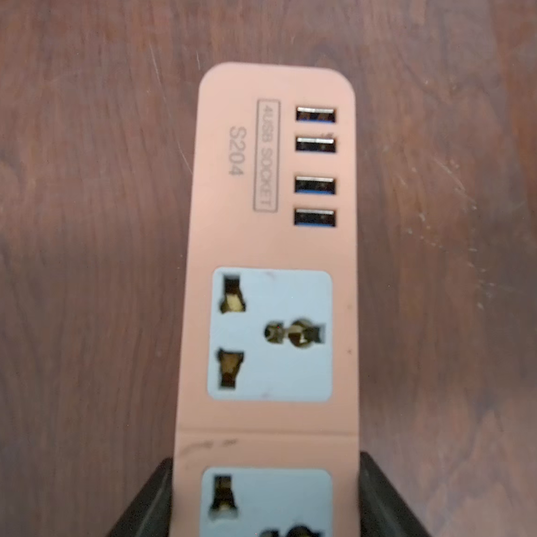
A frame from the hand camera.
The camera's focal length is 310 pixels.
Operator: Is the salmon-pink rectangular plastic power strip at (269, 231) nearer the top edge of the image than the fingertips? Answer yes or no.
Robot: Yes.
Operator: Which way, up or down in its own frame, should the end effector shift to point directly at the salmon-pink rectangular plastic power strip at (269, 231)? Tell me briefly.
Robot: You'd move up.
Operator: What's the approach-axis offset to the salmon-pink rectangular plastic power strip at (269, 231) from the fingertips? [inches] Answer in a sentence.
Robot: The along-axis distance from the fingertips to the salmon-pink rectangular plastic power strip at (269, 231) works out to 0.5 in.
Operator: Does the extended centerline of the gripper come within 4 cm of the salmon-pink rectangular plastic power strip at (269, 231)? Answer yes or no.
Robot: No.
